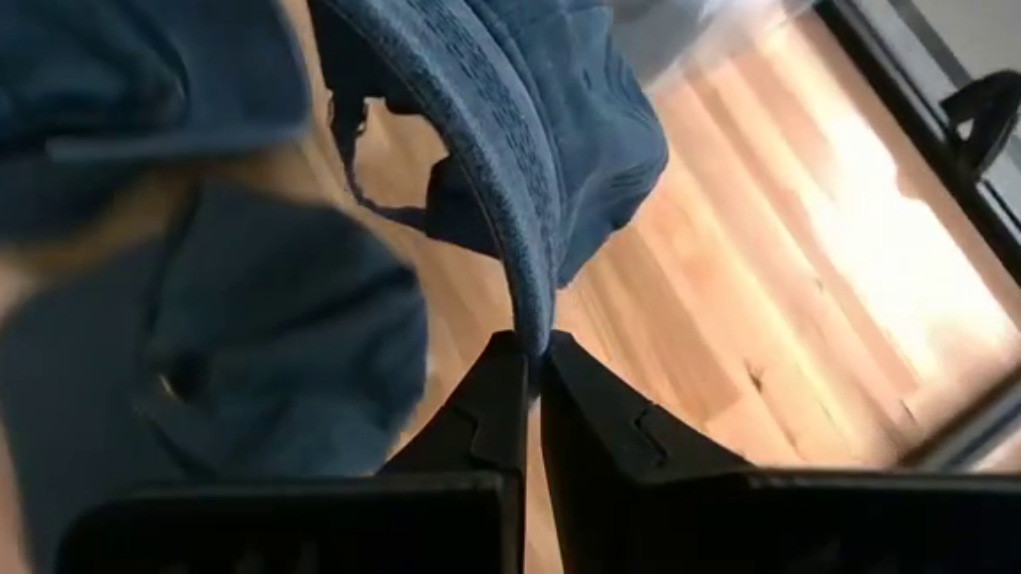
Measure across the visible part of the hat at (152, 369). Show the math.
Actual size ~ 22.9 cm
Edge pixels: (3, 416), (418, 288)
Size in the image = sqrt((418 - 3)**2 + (416 - 288)**2) = 434 px
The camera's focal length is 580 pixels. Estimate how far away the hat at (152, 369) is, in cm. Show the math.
Distance = focal length * actual size / size in the image = 580 * 22.9 / 434 = 30.6 cm
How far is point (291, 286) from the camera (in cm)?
32.8
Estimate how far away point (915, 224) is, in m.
0.434
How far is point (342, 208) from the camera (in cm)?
36.0
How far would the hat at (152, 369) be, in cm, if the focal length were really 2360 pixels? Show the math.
Distance = focal length * actual size / size in the image = 2360 * 22.9 / 434 = 124.5 cm
